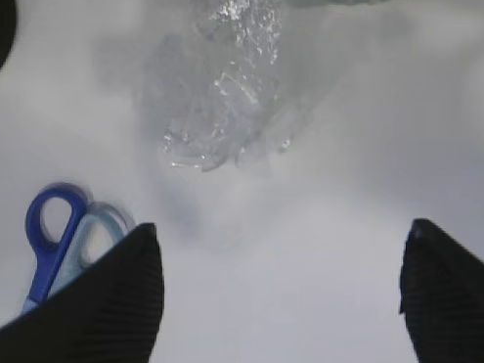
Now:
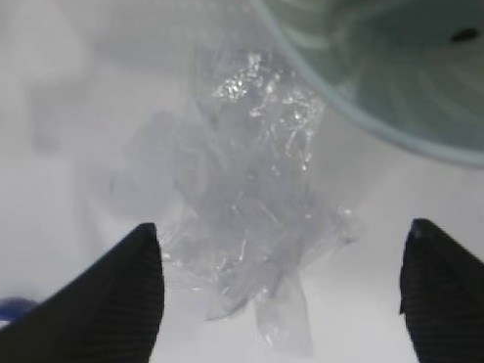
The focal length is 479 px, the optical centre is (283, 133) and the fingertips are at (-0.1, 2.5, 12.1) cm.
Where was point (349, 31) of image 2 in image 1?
out of view
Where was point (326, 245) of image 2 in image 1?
[289, 116]
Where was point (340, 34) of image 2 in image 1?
out of view
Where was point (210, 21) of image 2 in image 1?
out of view
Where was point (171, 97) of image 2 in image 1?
[178, 21]
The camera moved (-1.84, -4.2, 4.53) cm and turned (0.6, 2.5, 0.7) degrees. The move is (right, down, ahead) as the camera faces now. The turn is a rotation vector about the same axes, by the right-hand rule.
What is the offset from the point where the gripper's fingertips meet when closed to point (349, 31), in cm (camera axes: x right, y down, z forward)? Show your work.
Match in image 1: out of view, so can't triangulate
Depth: about 14.6 cm
Right of the camera = (x - centre x) * depth / focal length = (349 - 283) * 14.6 / 479 = 2.0 cm
Down from the camera = (y - centre y) * depth / focal length = (31 - 133) * 14.6 / 479 = -3.1 cm
Offset = (right, down, depth) - fingertips = (2.0, -3.1, 14.6) - (-0.1, 2.5, 12.1) = (2.1, -5.6, 2.5) cm
Is that point where the fingertips would close? no
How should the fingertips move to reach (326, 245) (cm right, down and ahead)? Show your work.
Match in image 1: (289, 116)
Lens distortion: small
Without the rotation = (289, 116) rotated by (-0.6, -2.5, -0.7) degrees = (268, 121)
Parallax in y = 121 - 245 = -124 px
Pixels from centre = 121 - 133 = -12 px
Depth = (focal length * move down - pixels from centre * move ahead) / parallax = (479 * (-4.2) - (-12) * 4.53) / (-124) = (-2011.8 - (-54.36)) / (-124) = -1957.44 / (-124) = 15.8 cm
Right of the camera = (x - centre x) * depth / focal length = (326 - 283) * 15.8 / 479 = 1.4 cm
Down from the camera = (y - centre y) * depth / focal length = (245 - 133) * 15.8 / 479 = 3.7 cm
Offset = (right, down, depth) - fingertips = (1.4, 3.7, 15.8) - (-0.1, 2.5, 12.1) = (1.5, 1.2, 3.7) cm
Is that point where the fingertips would close? no
